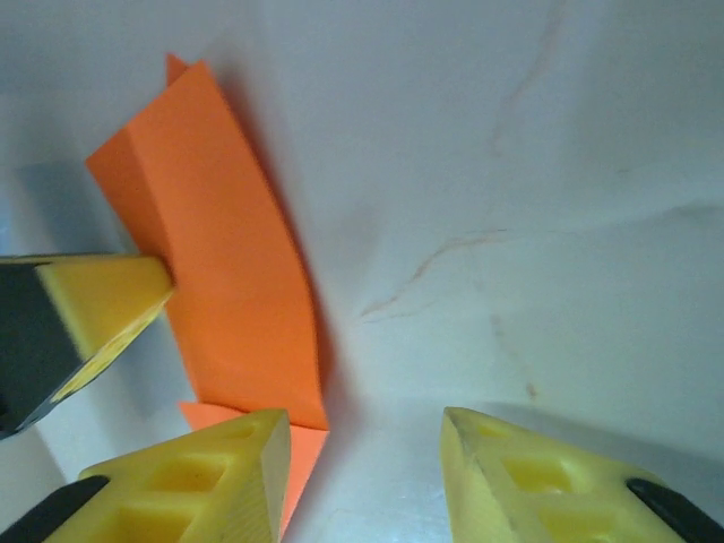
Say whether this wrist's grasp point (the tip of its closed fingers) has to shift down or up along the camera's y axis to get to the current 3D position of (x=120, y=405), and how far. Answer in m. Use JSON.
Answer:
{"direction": "down", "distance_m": 0.053}

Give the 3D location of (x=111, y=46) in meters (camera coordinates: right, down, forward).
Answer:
(-0.080, -0.073, 0.142)

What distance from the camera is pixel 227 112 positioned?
0.114m

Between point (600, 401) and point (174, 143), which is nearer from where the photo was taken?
point (600, 401)

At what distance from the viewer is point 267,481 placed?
7.7cm

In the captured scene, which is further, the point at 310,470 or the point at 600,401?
the point at 310,470

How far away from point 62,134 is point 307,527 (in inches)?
7.74

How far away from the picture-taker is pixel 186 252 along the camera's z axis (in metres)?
0.153

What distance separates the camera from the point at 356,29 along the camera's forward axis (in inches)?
3.43

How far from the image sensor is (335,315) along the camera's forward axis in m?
0.123

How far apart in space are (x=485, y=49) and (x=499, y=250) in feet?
0.118

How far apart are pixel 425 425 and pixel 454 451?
0.116ft

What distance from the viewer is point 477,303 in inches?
3.67

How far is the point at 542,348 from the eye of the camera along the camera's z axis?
0.088m

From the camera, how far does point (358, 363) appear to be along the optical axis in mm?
124

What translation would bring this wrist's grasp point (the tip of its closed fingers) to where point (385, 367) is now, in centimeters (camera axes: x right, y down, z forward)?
(0.5, -0.8, 2.4)

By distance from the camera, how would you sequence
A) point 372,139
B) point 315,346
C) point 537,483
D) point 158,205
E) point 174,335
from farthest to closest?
point 174,335 > point 158,205 > point 315,346 > point 372,139 > point 537,483

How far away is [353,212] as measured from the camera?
105 millimetres

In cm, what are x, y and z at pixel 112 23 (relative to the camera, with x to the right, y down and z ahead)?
(-7.7, -7.7, 13.7)

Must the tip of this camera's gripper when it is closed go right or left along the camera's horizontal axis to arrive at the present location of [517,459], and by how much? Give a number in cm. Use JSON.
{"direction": "right", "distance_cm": 2.4}

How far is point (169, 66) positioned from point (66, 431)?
0.462 metres

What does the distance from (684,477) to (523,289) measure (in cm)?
4.4

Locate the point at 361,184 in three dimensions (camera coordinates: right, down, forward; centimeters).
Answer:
(0.0, -2.0, 10.1)

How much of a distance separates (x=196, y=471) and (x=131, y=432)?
26.7 centimetres

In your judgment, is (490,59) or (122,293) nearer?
(490,59)

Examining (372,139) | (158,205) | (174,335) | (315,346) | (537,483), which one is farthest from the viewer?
(174,335)

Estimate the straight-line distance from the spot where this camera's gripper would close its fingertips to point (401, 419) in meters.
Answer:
0.030
